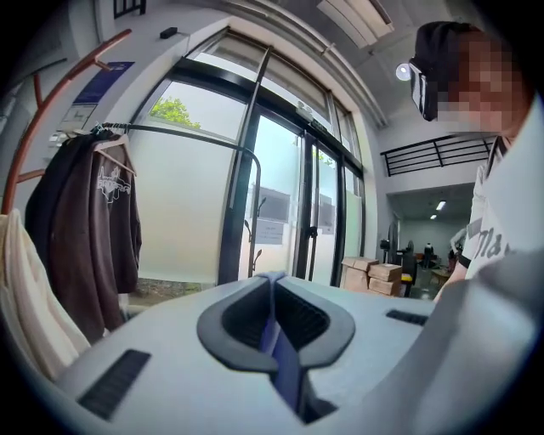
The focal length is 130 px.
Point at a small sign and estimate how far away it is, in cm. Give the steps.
Location: (269, 233)
Edges: (268, 244), (270, 221)
Apparent span = √((270 - 268)² + (244 - 221)²) = 23 px
Real span ≈ 21.4 cm
Depth = focal length · real span / apparent span = 130 · 21.4 / 23 = 121.0 cm
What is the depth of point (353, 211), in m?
2.103
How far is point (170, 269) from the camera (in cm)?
75.5
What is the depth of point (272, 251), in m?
1.185
